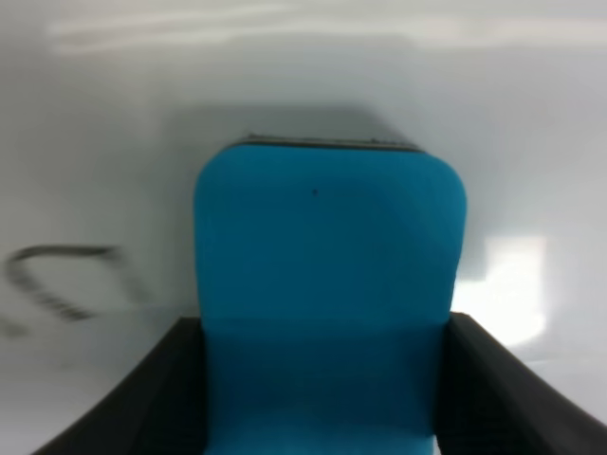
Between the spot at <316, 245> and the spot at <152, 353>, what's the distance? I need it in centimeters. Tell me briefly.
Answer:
The distance of the spot at <316, 245> from the spot at <152, 353> is about 3.8 centimeters.
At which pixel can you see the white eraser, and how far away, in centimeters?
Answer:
I can't see the white eraser here.
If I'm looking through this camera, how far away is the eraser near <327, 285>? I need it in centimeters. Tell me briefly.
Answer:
The eraser near <327, 285> appears at a camera distance of 11.3 centimeters.
